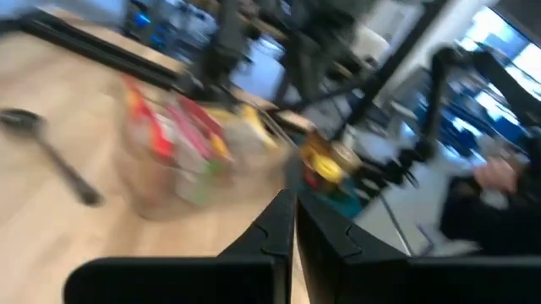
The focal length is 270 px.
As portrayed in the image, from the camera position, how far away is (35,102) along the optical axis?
411 mm

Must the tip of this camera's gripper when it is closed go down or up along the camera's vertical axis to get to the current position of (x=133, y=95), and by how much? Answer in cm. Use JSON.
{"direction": "up", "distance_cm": 9.1}

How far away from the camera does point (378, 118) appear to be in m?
2.484

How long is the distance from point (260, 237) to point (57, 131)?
44.9 cm

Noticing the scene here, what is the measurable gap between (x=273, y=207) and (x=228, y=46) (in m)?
0.546

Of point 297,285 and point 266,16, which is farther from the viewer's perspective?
point 297,285

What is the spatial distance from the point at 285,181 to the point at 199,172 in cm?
25.6

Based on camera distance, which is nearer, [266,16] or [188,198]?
[266,16]

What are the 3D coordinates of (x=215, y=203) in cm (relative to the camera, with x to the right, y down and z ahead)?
(-8.9, 7.8, 43.1)

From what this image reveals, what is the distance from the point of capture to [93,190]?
0.348m

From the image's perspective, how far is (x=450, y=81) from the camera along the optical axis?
28.27 inches

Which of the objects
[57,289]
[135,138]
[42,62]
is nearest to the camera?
[57,289]

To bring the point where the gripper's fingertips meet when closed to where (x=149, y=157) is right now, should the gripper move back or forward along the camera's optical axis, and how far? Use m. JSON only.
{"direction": "forward", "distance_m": 0.193}

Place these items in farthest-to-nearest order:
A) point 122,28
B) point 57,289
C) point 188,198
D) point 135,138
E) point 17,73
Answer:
point 122,28
point 17,73
point 188,198
point 135,138
point 57,289

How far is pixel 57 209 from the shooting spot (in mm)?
310

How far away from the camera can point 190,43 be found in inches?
102.61

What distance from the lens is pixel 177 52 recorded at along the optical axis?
94.00 inches

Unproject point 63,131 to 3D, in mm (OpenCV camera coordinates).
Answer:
(-304, -34, 395)

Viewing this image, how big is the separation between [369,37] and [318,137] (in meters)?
3.237

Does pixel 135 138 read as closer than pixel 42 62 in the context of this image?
Yes

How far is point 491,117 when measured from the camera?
12.512ft

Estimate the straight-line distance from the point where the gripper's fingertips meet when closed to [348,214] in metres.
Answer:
0.407

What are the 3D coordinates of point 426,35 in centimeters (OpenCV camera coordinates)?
(31.7, -24.5, 55.8)

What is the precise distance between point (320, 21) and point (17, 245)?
423mm

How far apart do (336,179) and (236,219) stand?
178mm

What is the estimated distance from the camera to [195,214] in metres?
0.399

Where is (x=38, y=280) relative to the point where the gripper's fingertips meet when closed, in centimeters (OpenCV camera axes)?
(-22.8, 9.9, 14.4)
